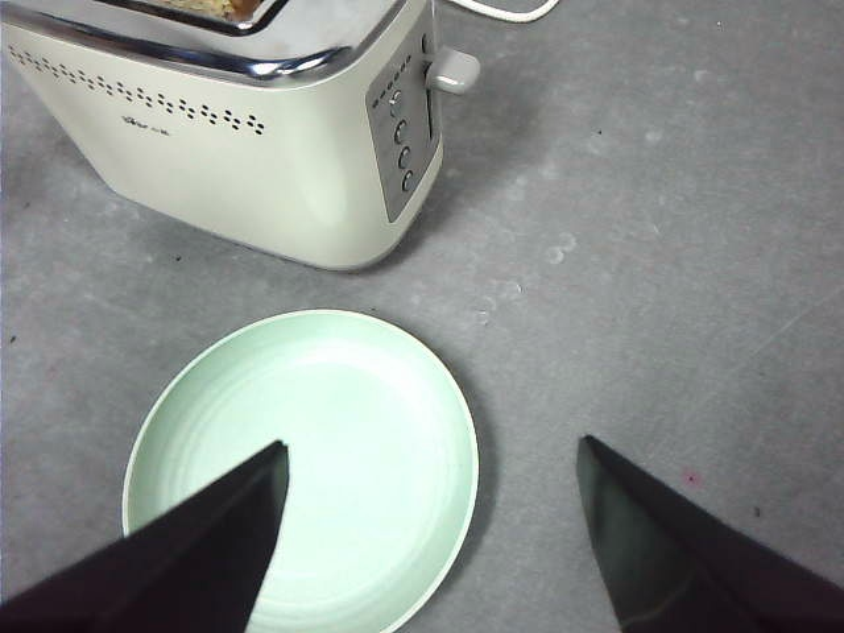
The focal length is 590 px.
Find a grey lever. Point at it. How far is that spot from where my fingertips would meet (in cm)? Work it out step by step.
Where the fingertips would meet: pixel (437, 457), depth ~ 12.3 cm
Grey lever: pixel (455, 69), depth ~ 34.7 cm
Forward = object depth - fingertip depth = 34.7 - 12.3 = 22.4 cm
Right of the fingertips ~ 1.2 cm
Down from the fingertips ~ -17.3 cm
Distance = sqrt(forward**2 + right**2 + down**2) = sqrt(22.4**2 + 1.2**2 + (-17.3)**2) = 28.3 cm
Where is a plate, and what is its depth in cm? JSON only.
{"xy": [303, 449], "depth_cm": 36.6}
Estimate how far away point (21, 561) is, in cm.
34.5
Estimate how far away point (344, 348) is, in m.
0.395
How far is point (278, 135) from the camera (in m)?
0.302
